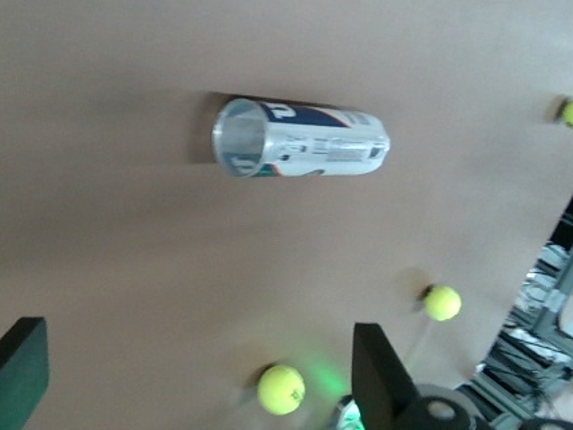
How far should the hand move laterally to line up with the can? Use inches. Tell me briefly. About 1.4 inches right, I think.
